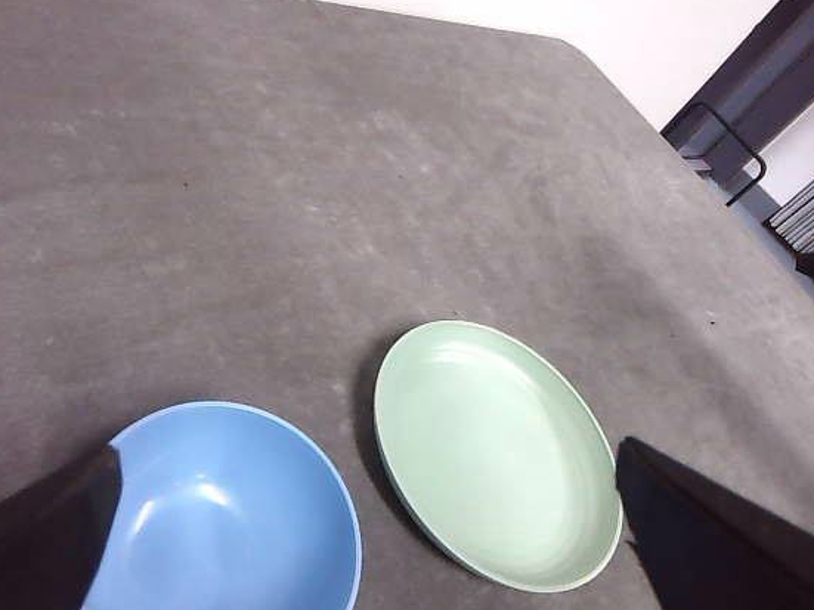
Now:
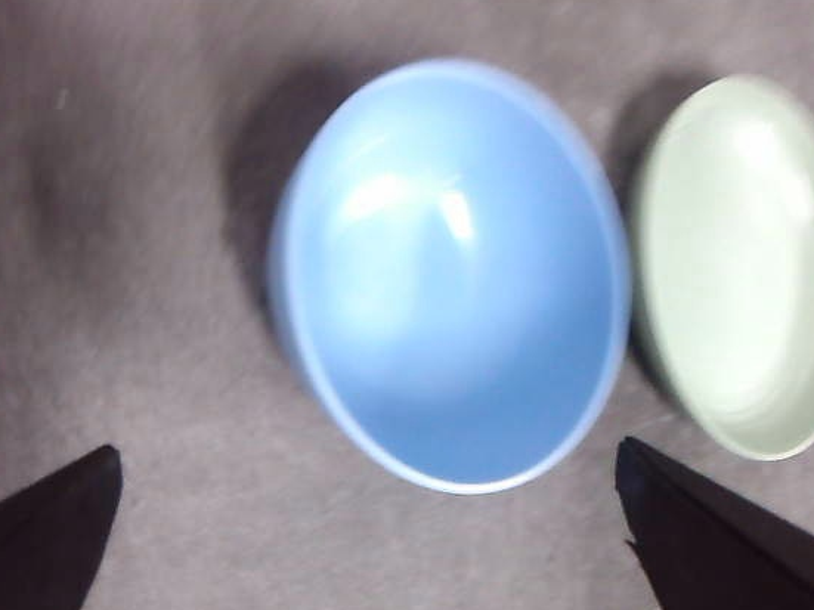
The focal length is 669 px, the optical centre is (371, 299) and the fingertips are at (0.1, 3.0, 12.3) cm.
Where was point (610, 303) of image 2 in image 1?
[352, 522]
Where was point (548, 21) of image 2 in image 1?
[277, 340]
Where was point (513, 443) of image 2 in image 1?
out of view
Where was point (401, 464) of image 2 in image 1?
out of view
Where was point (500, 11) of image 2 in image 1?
[236, 347]
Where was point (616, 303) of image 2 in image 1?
[355, 520]
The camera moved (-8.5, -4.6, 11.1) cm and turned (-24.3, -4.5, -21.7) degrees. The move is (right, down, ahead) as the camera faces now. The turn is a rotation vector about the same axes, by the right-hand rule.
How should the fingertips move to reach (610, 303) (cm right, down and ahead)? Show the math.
Same point in image 1: (352, 522)
Lens distortion: small
With the camera's turn undone = (352, 522) rotated by (24.3, 4.5, 21.7) degrees = (379, 225)
Disparity in x = 379 - 610 = -231 px
Pixels from centre = 379 - 371 = 8 px
Depth = (focal length * move right - pixels from centre * move ahead) / disparity = (669 * (-8.5) - 8 * 11.1) / (-231) = (-5686.5 - 88.8) / (-231) = -5775.3 / (-231) = 25.0 cm
Right of the camera = (x - centre x) * depth / focal length = (610 - 371) * 25.0 / 669 = 8.9 cm
Down from the camera = (y - centre y) * depth / focal length = (303 - 299) * 25.0 / 669 = 0.1 cm
Offset = (right, down, depth) - fingertips = (8.9, 0.1, 25.0) - (0.1, 3.0, 12.3) = (8.8, -2.9, 12.7) cm
Is that point where the fingertips would close? no
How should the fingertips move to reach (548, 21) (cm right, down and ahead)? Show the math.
Same point in image 1: (277, 340)
Lens distortion: small
With the camera's turn undone = (277, 340) rotated by (24.3, 4.5, 21.7) degrees = (372, 21)
Disparity in x = 372 - 548 = -176 px
Pixels from centre = 372 - 371 = 1 px
Depth = (focal length * move right - pixels from centre * move ahead) / disparity = (669 * (-8.5) - 1 * 11.1) / (-176) = (-5686.5 - 11.1) / (-176) = -5697.6 / (-176) = 32.4 cm
Right of the camera = (x - centre x) * depth / focal length = (548 - 371) * 32.4 / 669 = 8.6 cm
Down from the camera = (y - centre y) * depth / focal length = (21 - 299) * 32.4 / 669 = -13.5 cm
Offset = (right, down, depth) - fingertips = (8.6, -13.5, 32.4) - (0.1, 3.0, 12.3) = (8.5, -16.5, 20.1) cm
Is that point where the fingertips would close? no
